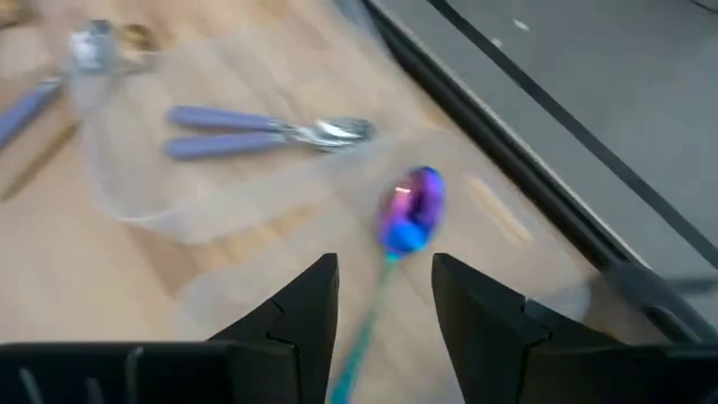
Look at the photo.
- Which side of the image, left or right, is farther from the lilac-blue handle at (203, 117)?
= right
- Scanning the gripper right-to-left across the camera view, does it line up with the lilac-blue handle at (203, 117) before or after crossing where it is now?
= after
